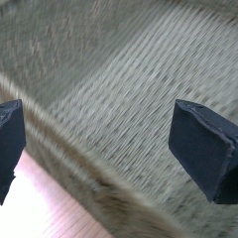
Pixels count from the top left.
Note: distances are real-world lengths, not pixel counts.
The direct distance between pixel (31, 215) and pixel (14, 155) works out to 13 centimetres.
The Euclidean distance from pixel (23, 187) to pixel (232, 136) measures 19 centimetres.
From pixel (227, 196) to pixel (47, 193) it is 16 centimetres.
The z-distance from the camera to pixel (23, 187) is 20 centimetres.
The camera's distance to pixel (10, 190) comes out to 20 centimetres.
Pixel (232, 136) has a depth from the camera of 8 centimetres.
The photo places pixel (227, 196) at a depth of 8 centimetres.
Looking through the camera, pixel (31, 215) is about 19 centimetres away.
